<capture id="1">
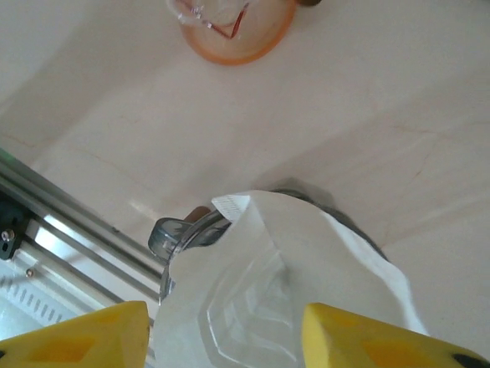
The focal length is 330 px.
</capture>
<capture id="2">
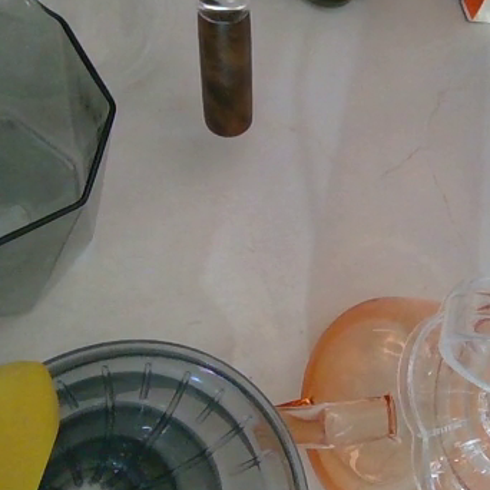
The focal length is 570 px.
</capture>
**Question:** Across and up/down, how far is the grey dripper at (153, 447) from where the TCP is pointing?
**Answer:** Jog 6.1 centimeters left and 9.4 centimeters down.

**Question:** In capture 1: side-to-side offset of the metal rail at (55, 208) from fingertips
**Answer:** 19.0 centimeters left, approximately.

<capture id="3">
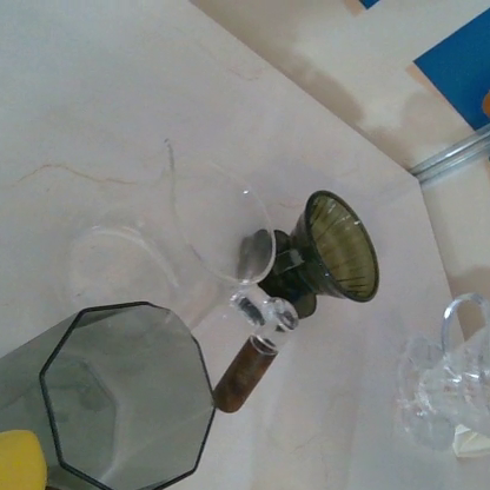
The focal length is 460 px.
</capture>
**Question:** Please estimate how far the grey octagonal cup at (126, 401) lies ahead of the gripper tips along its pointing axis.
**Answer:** About 15.8 centimeters along the axis.

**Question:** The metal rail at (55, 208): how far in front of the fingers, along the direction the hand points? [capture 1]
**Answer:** It's 25.3 centimeters.

